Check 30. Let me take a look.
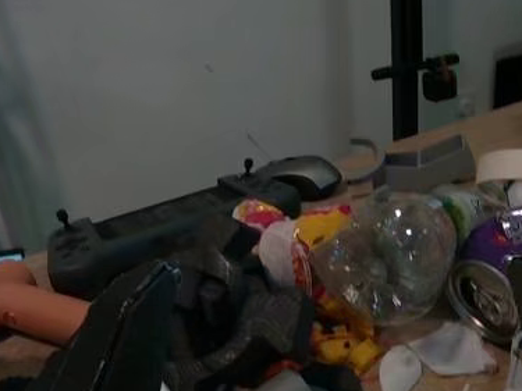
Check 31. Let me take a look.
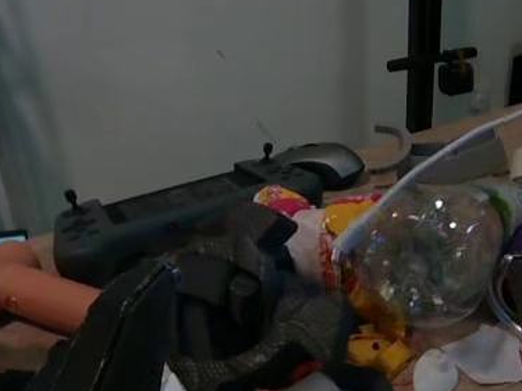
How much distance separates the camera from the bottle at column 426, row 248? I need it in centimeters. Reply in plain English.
The z-distance from the camera to the bottle at column 426, row 248 is 26.5 centimetres.
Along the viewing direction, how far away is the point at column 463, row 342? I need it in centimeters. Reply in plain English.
The camera sees the point at column 463, row 342 at a depth of 29.3 centimetres.
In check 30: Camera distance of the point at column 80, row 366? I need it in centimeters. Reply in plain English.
The z-distance from the camera to the point at column 80, row 366 is 7.5 centimetres.
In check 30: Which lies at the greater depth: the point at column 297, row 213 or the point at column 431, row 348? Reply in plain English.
Between the point at column 297, row 213 and the point at column 431, row 348, the more distant from the lens is the point at column 297, row 213.
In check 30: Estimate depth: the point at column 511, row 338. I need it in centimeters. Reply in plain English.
The camera's distance to the point at column 511, row 338 comes out to 29.5 centimetres.
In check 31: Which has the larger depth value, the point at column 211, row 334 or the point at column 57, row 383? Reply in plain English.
Comparing how far the point at column 211, row 334 and the point at column 57, row 383 are from the camera, the farther is the point at column 211, row 334.
